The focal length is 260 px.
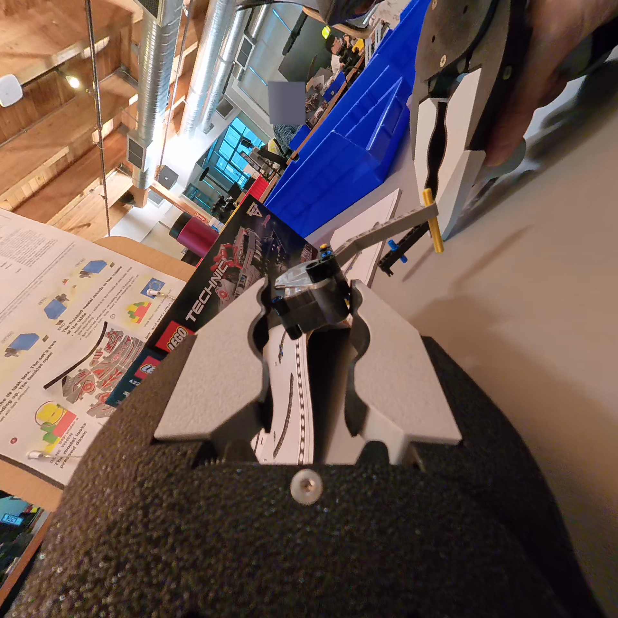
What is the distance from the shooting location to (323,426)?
0.674 feet

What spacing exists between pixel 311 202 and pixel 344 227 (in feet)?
0.329

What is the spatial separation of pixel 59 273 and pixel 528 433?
0.560m

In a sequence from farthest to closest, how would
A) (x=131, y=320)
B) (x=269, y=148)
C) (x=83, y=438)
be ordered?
1. (x=269, y=148)
2. (x=131, y=320)
3. (x=83, y=438)

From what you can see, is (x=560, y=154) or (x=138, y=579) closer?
(x=138, y=579)

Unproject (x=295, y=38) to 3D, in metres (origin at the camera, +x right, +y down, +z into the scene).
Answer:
(-0.258, -5.110, 4.898)

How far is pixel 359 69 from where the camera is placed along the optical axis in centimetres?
330.9

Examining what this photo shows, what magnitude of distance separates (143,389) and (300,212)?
0.463 m

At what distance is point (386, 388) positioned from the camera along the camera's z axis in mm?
74

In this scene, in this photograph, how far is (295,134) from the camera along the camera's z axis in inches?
125.19

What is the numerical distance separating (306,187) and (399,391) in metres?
0.419

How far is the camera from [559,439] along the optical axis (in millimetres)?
101

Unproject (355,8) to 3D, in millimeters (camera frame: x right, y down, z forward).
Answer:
(27, -177, 153)

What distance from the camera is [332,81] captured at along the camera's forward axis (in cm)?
311.6

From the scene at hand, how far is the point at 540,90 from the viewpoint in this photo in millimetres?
157

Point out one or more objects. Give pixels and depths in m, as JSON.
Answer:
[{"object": "printed sheet", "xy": [50, 334], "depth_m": 0.356}, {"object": "long light grey beam", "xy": [384, 231], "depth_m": 0.153}, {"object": "yellow axle", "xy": [434, 221], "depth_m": 0.165}, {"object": "black beam", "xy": [406, 242], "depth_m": 0.209}]

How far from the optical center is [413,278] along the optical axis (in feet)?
0.711

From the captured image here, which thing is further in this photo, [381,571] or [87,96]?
[87,96]
